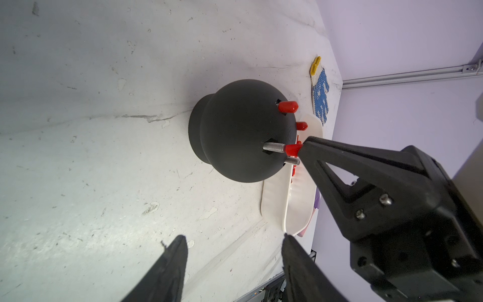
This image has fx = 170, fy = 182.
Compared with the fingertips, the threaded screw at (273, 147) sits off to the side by thirty-four millimetres to the right.
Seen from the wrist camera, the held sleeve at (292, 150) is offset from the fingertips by forty-nine millimetres to the right.
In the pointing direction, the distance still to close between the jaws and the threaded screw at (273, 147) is eighty-one millimetres.
